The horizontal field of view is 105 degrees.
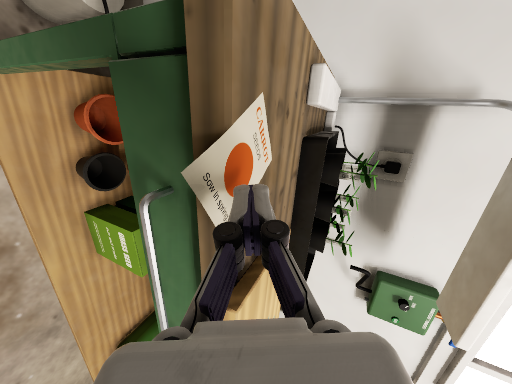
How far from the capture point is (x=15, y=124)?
0.520m

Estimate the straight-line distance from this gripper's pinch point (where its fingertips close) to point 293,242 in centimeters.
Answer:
33.1

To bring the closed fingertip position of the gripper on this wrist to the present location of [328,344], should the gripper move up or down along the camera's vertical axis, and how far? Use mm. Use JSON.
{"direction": "down", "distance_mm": 24}

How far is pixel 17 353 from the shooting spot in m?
0.754

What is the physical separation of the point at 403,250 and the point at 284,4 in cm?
73.5

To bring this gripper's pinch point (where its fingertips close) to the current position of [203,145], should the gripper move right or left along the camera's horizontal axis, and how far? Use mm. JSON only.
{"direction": "left", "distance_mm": 40}

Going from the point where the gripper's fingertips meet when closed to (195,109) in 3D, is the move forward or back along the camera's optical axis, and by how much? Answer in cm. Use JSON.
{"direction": "forward", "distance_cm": 2.0}

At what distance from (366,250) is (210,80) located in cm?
74.7

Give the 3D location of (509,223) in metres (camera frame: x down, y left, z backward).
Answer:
(0.055, -0.444, -0.347)

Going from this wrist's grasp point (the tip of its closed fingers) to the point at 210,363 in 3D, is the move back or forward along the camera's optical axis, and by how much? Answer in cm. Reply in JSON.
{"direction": "back", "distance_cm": 9.1}

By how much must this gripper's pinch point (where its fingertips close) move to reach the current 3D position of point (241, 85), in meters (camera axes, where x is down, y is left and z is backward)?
(-0.093, 0.008, -0.015)

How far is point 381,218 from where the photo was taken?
2.097 ft

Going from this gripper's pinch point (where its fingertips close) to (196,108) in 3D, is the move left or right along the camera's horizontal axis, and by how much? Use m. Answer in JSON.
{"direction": "left", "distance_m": 0.044}

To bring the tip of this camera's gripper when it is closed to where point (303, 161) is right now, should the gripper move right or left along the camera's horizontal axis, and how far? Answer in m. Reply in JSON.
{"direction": "right", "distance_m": 0.093}

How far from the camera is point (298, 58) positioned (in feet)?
0.840

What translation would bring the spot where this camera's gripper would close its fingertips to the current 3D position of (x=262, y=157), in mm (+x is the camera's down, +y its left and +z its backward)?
(-49, -10, -77)

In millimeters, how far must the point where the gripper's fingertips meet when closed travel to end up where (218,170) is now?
39

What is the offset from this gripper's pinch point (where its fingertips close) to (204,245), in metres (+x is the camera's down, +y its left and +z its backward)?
(0.042, 0.049, -0.065)

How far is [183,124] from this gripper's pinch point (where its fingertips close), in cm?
12.0

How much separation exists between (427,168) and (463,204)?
13.4 cm
